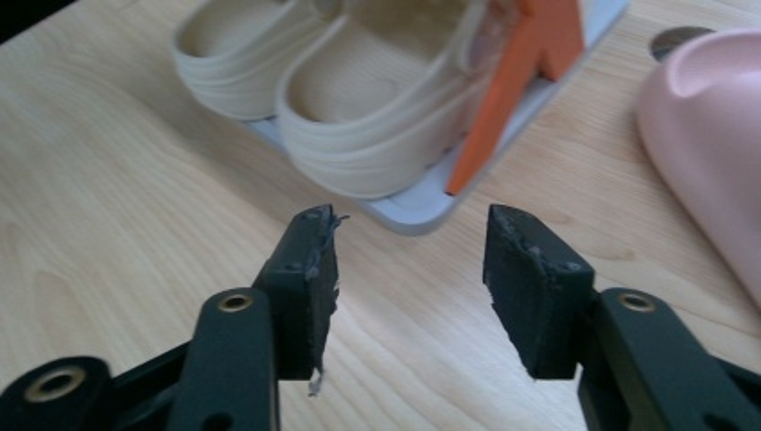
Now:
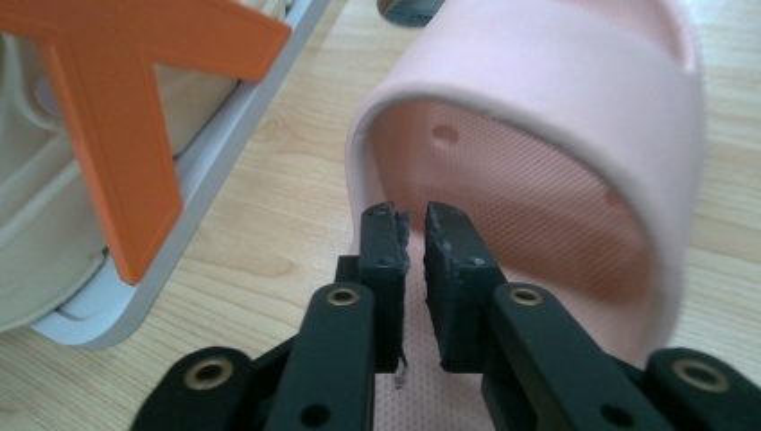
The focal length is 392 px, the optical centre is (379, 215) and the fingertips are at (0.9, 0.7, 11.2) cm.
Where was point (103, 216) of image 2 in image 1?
[473, 136]
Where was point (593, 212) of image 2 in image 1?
out of view
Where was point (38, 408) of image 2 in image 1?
[356, 261]
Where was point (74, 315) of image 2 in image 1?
[400, 204]
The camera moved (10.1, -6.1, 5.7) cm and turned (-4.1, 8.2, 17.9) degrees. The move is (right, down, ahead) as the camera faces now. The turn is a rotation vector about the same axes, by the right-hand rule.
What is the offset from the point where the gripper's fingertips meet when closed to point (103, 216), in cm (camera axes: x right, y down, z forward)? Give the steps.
Match in image 1: (473, 136)
Lens distortion: small
Without the rotation = (473, 136) rotated by (4.1, -8.2, -17.9) degrees = (384, 92)
Disparity in x = 384 - 103 = 281 px
Pixels from centre = 384 - 379 = 5 px
Depth = (focal length * move right - pixels from centre * move ahead) / disparity = (392 * 10.1 - 5 * 5.7) / 281 = (3959.2 - 28.5) / 281 = 3930.7 / 281 = 14.0 cm
Right of the camera ≈ -10.0 cm
Down from the camera ≈ 0.1 cm
From the fingertips = (right, down, depth) - fingertips = (-10.0, 0.1, 14.0) - (0.9, 0.7, 11.2) = (-10.9, -0.6, 2.8) cm
Between the fingers? no
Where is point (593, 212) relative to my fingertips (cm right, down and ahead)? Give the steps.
Match in image 1: out of view, so can't triangulate
Depth by eye ≈ 13.6 cm
Right of the camera = (x - centre x) * depth / focal length = (593 - 379) * 13.6 / 392 = 7.4 cm
Down from the camera = (y - centre y) * depth / focal length = (212 - 215) * 13.6 / 392 = -0.1 cm
From the fingertips = (right, down, depth) - fingertips = (7.4, -0.1, 13.6) - (0.9, 0.7, 11.2) = (6.5, -0.8, 2.4) cm
Between the fingers? no
